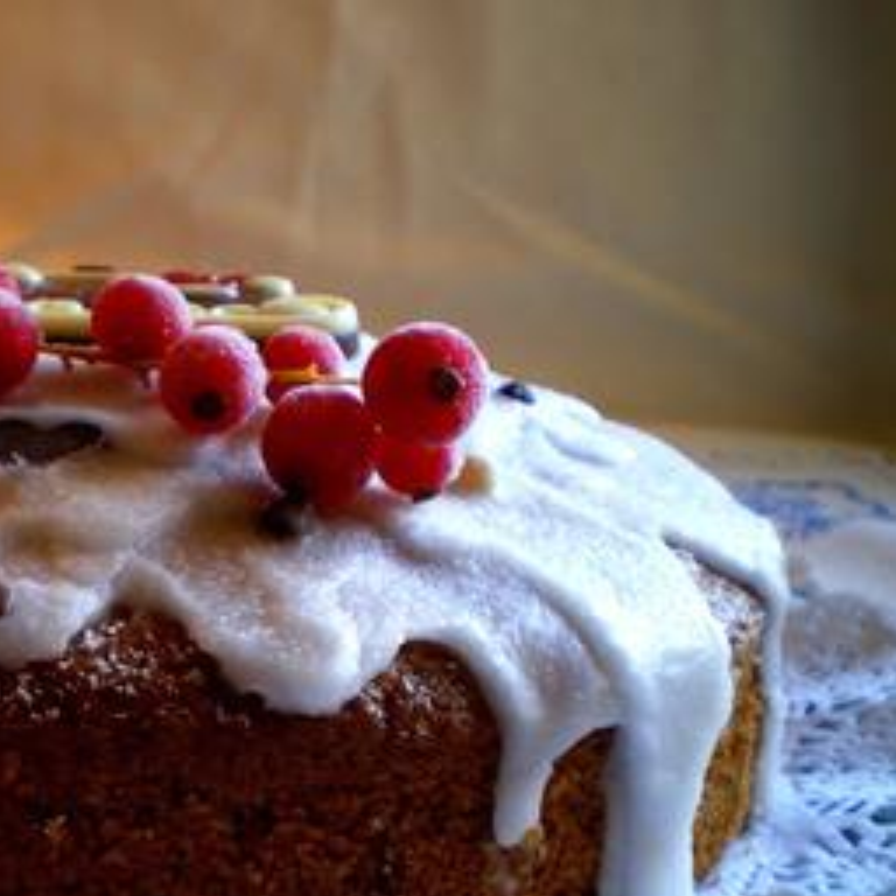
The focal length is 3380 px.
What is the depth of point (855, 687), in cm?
71.6
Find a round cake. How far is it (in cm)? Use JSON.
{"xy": [117, 691], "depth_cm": 56.9}
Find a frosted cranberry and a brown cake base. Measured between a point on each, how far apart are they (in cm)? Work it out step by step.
Frosted cranberry: pixel (320, 446), depth: about 59.1 cm
Brown cake base: pixel (89, 817), depth: about 57.4 cm
Difference in the image plane: about 7.6 cm
Depth difference = 59.1 - 57.4 = 1.7 cm
Distance = sqrt(difference in the image plane^2 + depth difference^2) = sqrt(7.6^2 + 1.7^2) = 7.8 cm
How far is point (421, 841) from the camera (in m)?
0.58
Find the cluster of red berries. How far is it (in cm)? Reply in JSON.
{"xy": [208, 372], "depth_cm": 60.6}
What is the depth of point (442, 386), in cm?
58.7
